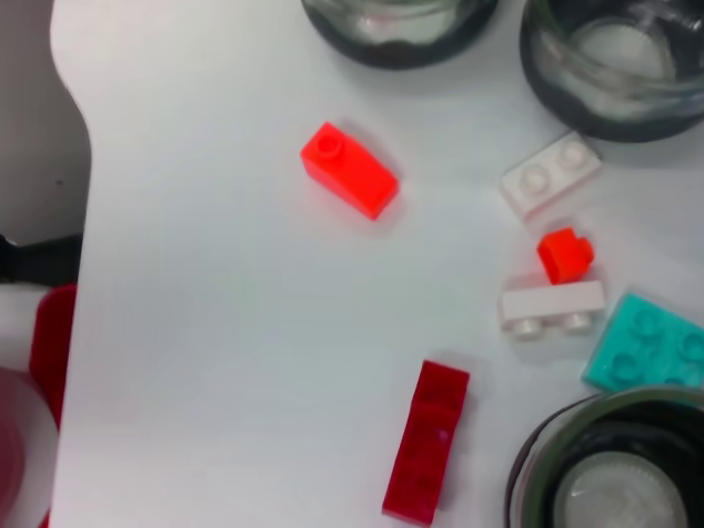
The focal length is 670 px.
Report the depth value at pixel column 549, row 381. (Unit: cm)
22.7 cm
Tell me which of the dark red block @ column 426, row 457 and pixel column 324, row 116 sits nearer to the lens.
The dark red block @ column 426, row 457
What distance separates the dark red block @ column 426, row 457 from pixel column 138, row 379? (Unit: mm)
104 mm
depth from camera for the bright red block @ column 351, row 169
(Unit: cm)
24.2 cm
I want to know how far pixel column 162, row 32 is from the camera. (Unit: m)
0.278 m
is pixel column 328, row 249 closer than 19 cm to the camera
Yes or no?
No
